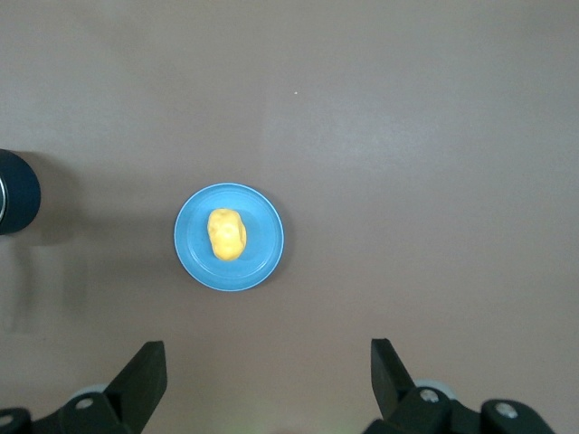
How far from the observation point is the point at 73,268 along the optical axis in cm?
67.2

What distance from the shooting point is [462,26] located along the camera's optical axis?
1.941ft

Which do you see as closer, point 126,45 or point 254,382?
point 126,45

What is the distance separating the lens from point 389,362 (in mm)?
125

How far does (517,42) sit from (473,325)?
51.1cm

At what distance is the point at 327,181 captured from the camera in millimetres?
634

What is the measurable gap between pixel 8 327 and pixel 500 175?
3.240 ft

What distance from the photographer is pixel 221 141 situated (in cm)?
63.1

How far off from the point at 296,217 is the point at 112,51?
1.446 ft

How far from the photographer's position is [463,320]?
0.659 metres

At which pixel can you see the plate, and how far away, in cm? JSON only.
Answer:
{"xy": [261, 258], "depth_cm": 64.8}

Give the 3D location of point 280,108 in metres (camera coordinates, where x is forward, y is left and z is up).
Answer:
(0.620, 0.019, 0.196)

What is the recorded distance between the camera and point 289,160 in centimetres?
63.1

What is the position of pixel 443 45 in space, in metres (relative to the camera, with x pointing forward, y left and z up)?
(0.597, -0.261, 0.297)

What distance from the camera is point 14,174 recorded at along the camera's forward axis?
585 mm

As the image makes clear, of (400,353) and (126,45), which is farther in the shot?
(400,353)

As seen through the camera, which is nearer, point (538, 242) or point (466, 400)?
point (538, 242)

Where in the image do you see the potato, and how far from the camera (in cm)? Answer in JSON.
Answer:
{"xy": [227, 236], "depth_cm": 59.3}

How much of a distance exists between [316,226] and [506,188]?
34.8 centimetres
